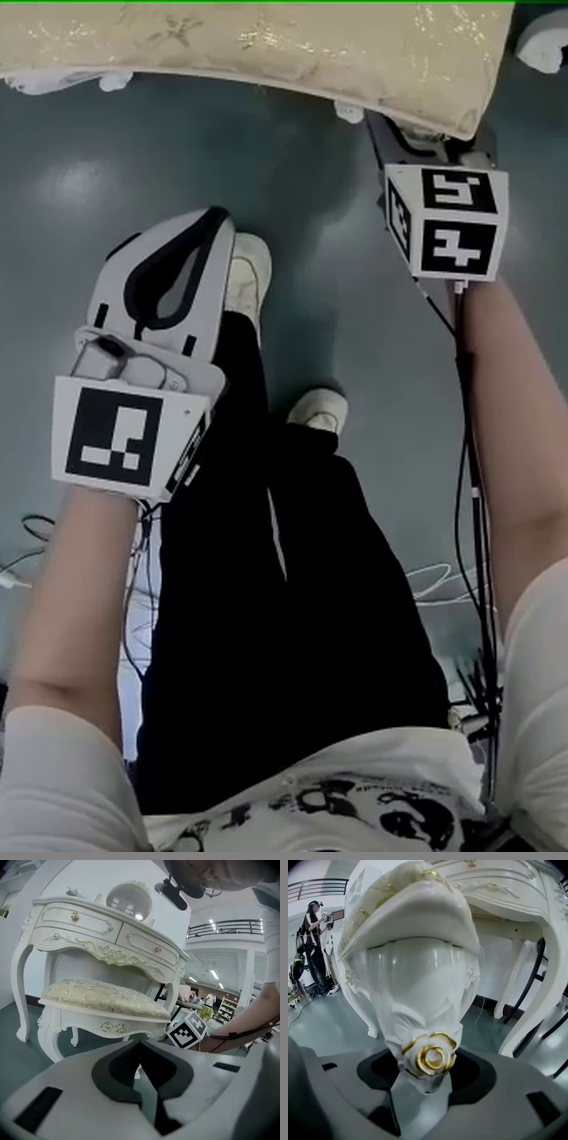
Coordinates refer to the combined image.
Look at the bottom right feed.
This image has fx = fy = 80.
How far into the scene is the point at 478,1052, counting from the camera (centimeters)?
33.0
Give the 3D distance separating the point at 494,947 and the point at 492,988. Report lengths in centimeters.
27.7
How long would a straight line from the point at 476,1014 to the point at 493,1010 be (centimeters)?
17.6
